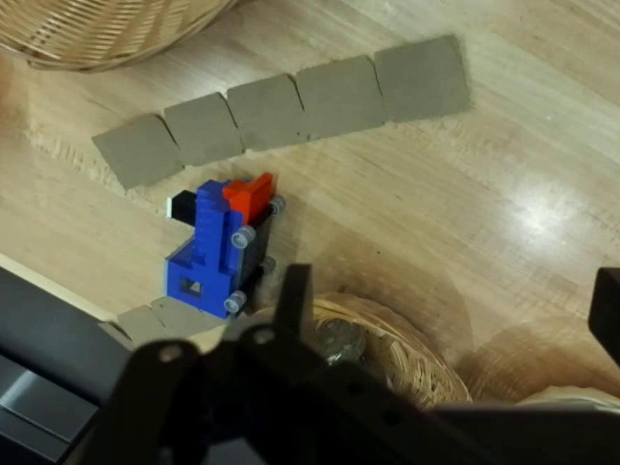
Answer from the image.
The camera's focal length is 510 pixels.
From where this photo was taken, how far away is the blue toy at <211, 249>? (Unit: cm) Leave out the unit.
34.1
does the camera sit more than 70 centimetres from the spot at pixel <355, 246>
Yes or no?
no
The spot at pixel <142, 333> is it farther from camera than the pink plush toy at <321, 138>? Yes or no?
not visible
